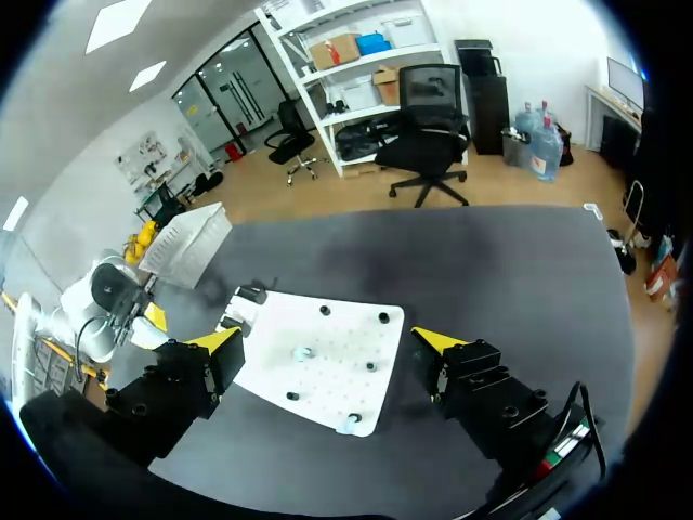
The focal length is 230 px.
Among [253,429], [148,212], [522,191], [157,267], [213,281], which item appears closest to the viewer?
[253,429]

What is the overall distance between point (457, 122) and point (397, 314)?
3.682ft

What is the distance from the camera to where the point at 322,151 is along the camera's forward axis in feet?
8.925

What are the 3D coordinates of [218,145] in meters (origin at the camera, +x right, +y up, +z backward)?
(-2.614, 2.421, -4.322)

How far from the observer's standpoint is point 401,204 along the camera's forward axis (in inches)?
60.34

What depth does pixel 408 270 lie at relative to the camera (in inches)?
11.89

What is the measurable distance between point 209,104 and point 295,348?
518.4 cm

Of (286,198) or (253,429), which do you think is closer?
(253,429)

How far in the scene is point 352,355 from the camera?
0.247 metres

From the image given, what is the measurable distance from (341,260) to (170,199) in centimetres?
314.3

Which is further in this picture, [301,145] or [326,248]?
[301,145]

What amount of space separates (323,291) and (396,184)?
56.60 inches

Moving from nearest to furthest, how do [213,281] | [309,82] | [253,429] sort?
[253,429] → [213,281] → [309,82]

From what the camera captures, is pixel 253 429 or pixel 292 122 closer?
pixel 253 429

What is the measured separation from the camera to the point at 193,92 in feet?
10.714

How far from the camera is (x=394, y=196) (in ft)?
5.287

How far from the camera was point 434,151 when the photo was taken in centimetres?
112.6

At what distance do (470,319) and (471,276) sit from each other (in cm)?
5.9

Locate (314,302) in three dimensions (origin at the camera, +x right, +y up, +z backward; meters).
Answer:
(-0.027, -0.071, -0.319)

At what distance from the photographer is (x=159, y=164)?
11.371 feet

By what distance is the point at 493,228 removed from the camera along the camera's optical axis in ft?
0.933

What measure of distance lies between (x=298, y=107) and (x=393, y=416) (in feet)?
12.945

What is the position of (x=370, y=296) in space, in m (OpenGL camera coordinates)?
(0.049, -0.058, -0.299)
